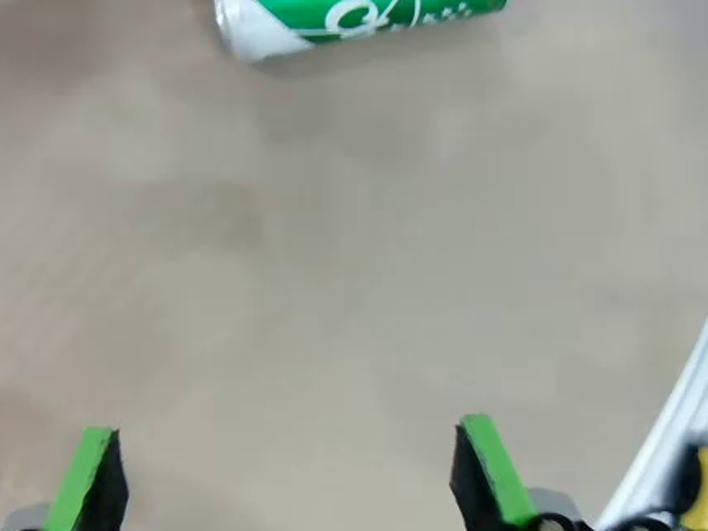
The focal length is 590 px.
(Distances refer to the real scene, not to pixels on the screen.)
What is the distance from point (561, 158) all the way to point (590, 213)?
3.6cm

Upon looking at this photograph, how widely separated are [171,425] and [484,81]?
24.2 cm

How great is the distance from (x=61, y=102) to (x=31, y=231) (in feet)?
0.218

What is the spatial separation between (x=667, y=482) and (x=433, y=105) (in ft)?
1.555

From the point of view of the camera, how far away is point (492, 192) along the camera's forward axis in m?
0.306

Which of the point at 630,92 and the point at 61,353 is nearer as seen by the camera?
the point at 61,353

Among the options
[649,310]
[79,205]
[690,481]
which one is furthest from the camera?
[690,481]

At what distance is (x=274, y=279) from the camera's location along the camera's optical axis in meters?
0.290

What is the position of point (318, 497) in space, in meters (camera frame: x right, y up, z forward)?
(-0.017, -0.127, 0.309)

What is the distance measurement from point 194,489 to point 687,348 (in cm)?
31.4

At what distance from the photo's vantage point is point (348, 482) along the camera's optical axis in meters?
0.311

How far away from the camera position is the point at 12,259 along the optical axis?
0.264 m

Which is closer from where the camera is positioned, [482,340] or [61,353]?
[61,353]

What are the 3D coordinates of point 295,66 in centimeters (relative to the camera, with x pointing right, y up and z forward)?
(-2.7, 9.8, 28.0)

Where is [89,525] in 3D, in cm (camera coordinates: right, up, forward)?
(-5.1, -5.2, 10.1)

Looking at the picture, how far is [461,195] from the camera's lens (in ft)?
0.993

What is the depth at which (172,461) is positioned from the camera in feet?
0.956

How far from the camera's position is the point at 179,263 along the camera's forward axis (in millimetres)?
280

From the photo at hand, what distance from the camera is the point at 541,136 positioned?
1.009 ft

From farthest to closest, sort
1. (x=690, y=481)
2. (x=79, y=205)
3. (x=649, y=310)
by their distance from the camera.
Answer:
1. (x=690, y=481)
2. (x=649, y=310)
3. (x=79, y=205)

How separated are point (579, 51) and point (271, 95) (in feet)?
0.574

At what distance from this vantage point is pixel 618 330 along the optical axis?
0.332 m
